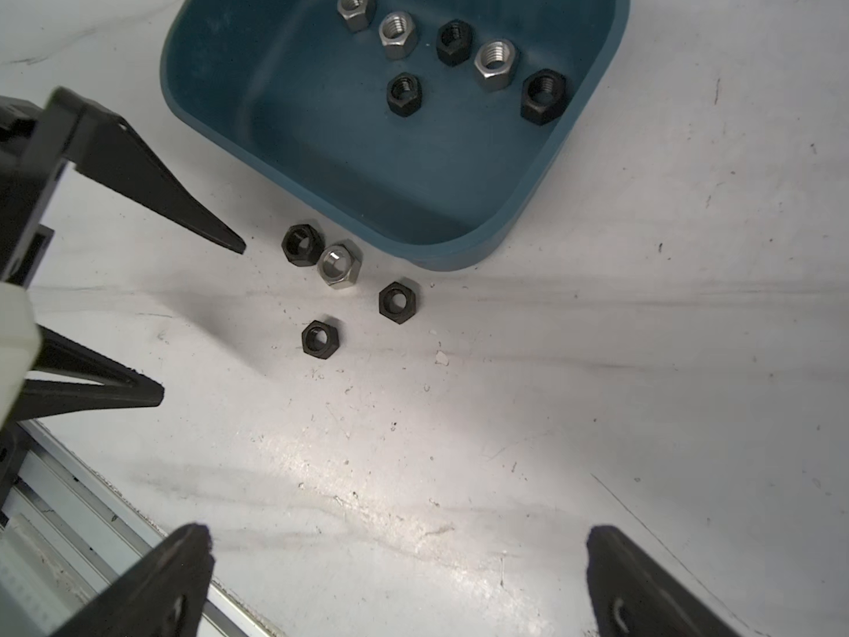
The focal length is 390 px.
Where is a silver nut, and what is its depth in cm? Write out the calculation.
Pixel: (395, 29)
Edges: (391, 13), (406, 56)
Span in the image = √((406 − 391)² + (56 − 13)²) = 46 px
Actual span ≈ 3.0 cm
Distance from the camera = focal length × actual span ÷ span in the image = 390 × 3.0 ÷ 46 = 25.4 cm
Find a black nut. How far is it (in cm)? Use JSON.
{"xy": [546, 87], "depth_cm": 23.1}
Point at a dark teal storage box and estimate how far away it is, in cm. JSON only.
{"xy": [426, 181], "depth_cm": 25.2}
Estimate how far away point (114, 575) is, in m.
0.273
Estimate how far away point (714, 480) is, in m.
0.187
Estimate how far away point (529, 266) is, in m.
0.226
